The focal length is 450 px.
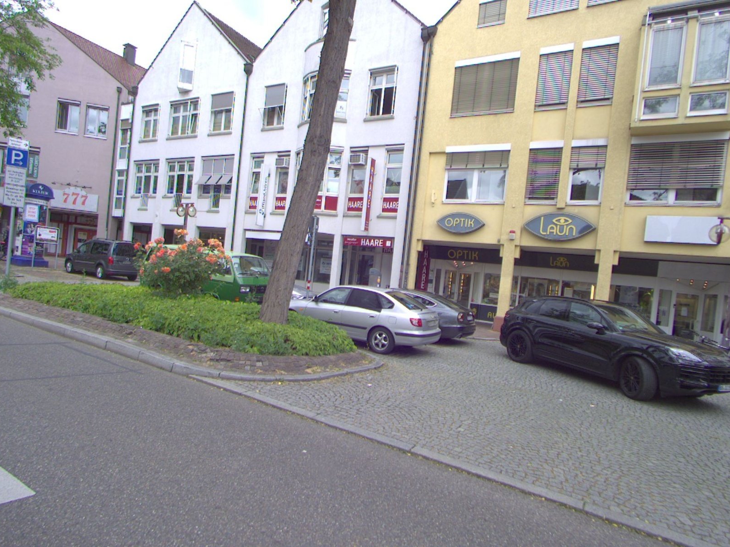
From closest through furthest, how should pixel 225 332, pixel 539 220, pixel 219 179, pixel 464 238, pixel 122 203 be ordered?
pixel 225 332 → pixel 539 220 → pixel 464 238 → pixel 219 179 → pixel 122 203

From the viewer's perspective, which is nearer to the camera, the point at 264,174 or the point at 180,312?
the point at 180,312

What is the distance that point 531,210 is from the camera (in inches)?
656

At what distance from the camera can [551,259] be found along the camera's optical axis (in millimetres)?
18270

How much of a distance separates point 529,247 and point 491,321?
3.93m

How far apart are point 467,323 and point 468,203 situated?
670cm

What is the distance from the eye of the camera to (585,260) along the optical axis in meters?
17.6

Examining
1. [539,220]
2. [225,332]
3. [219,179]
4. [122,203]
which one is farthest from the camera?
[122,203]

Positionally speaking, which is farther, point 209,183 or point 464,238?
point 209,183

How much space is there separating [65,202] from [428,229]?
2723cm

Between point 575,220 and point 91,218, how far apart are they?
34394mm

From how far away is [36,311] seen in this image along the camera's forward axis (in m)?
8.94

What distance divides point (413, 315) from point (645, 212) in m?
9.82

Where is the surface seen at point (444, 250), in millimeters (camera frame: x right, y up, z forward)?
(3597, 1030, 20589)

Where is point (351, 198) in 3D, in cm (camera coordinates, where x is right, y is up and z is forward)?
(-62, 328, 2074)

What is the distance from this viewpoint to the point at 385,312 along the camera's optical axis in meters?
10.2

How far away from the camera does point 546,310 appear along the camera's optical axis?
35.5ft

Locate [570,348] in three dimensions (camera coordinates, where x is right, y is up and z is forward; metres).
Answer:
(4.41, -1.56, 9.68)

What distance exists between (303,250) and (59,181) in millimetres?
31528

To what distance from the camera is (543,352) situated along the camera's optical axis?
408 inches

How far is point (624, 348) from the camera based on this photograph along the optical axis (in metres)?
8.75

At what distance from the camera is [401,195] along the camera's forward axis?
756 inches
